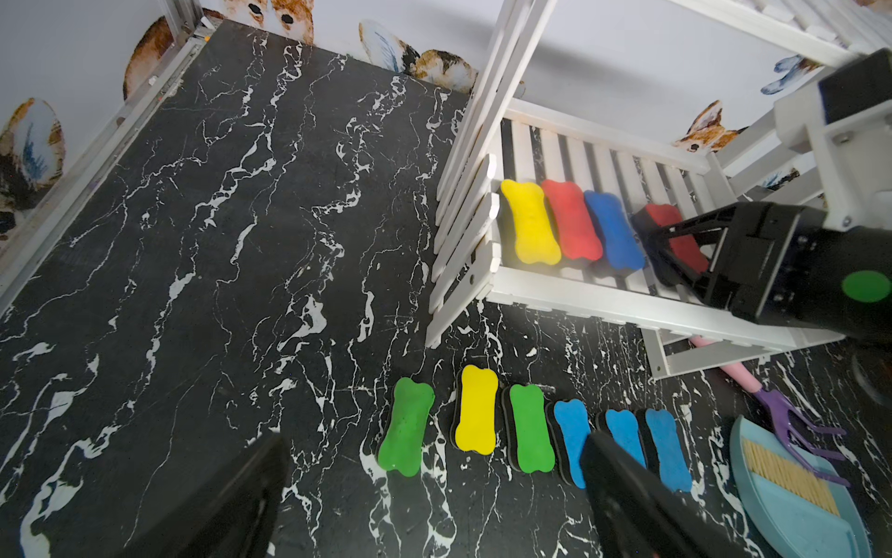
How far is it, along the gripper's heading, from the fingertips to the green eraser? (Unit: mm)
123 millimetres.
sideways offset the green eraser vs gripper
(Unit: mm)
Left 27 millimetres.
